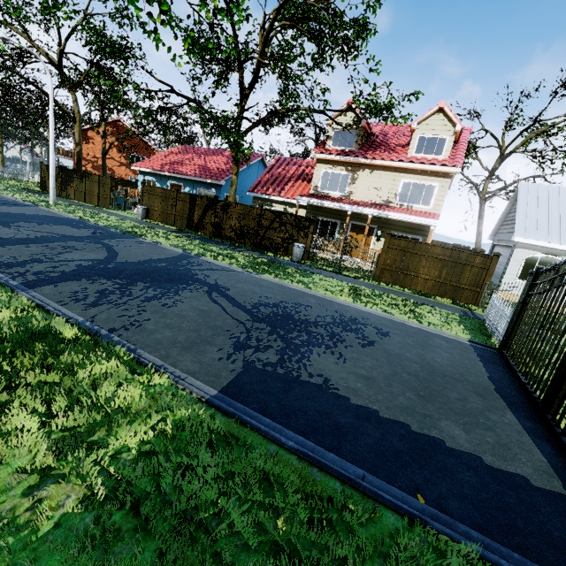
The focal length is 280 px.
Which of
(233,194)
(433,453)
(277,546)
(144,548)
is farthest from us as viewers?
(233,194)

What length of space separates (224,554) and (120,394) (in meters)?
2.21

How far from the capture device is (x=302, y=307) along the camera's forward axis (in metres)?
8.69

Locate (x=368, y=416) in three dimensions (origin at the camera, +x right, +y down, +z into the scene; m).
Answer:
(1.30, 2.03, 4.32)

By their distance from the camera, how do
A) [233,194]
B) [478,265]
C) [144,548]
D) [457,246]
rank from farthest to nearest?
1. [457,246]
2. [233,194]
3. [478,265]
4. [144,548]

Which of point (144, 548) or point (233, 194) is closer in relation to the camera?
point (144, 548)

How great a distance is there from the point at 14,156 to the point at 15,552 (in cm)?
11150

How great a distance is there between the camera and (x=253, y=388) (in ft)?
14.6

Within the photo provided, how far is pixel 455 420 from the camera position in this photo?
4.62m

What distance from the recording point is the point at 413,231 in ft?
54.5

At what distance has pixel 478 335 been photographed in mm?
9000

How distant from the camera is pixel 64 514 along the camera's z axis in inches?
90.1

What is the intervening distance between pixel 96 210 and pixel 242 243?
11759mm

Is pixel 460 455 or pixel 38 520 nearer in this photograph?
pixel 38 520

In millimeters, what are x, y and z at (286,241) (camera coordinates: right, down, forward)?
(225, -2325, 16000)

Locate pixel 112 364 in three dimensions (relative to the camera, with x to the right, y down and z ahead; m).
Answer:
(-2.54, 1.22, 4.22)

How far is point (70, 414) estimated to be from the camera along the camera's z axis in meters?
3.09

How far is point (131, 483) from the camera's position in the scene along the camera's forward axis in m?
2.64

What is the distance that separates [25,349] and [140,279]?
4.22 m

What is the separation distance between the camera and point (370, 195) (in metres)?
17.4

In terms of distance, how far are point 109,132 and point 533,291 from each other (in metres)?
46.8

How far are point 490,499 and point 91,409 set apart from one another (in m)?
4.76
